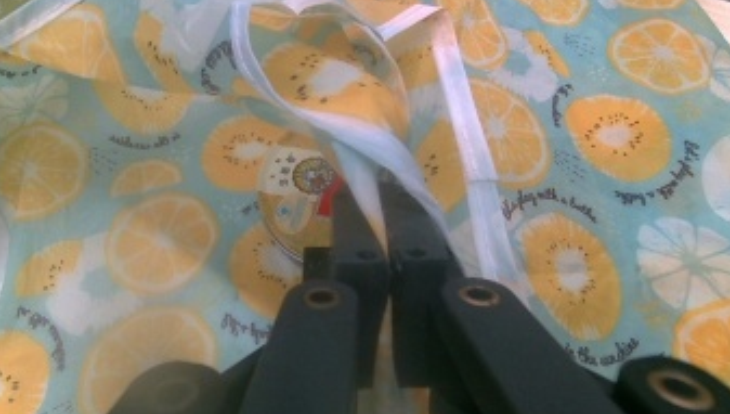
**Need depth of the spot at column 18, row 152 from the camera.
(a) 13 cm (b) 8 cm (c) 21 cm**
(c) 21 cm

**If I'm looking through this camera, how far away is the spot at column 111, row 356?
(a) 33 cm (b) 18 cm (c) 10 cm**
(b) 18 cm

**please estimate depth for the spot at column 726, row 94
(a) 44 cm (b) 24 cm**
(b) 24 cm

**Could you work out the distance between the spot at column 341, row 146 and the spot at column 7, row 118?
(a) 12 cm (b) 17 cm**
(b) 17 cm

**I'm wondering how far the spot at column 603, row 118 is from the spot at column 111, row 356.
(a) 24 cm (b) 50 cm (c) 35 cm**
(a) 24 cm

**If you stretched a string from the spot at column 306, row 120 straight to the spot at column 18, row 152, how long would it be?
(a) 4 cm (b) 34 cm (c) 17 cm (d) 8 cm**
(c) 17 cm

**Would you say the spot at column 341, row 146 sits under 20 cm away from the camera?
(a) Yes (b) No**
(a) Yes

